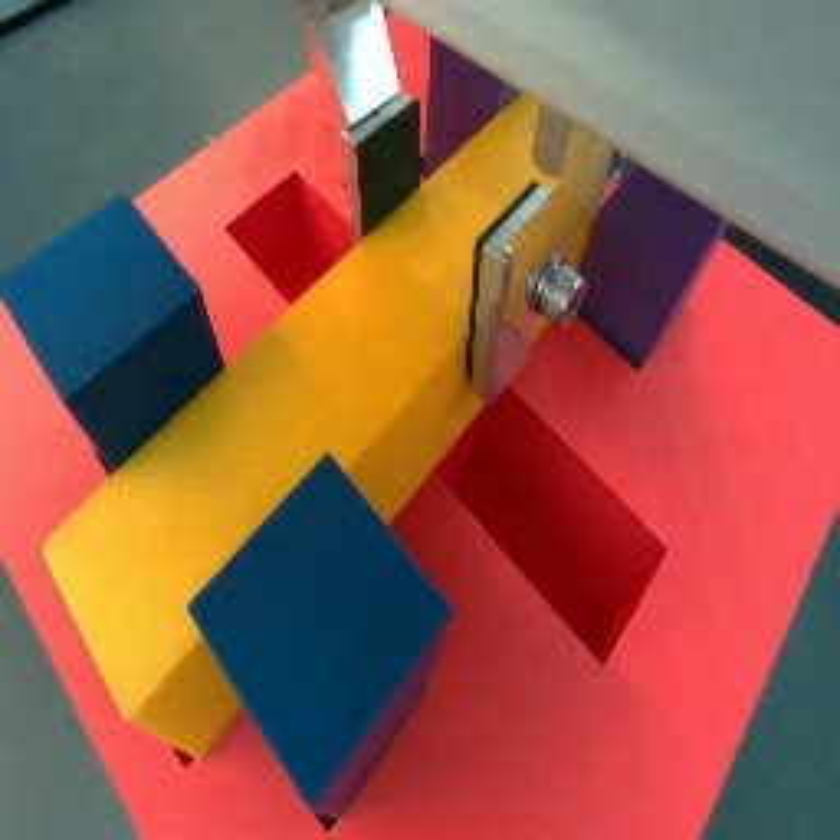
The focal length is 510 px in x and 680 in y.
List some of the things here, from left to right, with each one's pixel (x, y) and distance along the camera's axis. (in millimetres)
1. blue block: [123, 333]; 99 mm
2. blue block: [326, 628]; 81 mm
3. purple block: [464, 96]; 167 mm
4. purple block: [651, 244]; 143 mm
5. red board: [723, 447]; 158 mm

